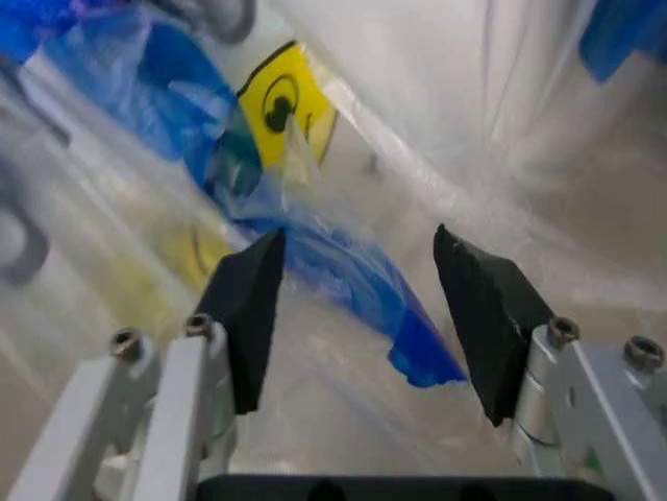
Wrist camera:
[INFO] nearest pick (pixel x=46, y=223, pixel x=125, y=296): pixel x=46, y=223
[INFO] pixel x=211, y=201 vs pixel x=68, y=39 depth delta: 49 mm
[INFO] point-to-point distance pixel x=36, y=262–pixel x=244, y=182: 110 mm
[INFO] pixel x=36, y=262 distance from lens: 174 mm
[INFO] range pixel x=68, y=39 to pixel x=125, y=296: 103 mm
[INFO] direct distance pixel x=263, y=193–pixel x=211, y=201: 29 mm
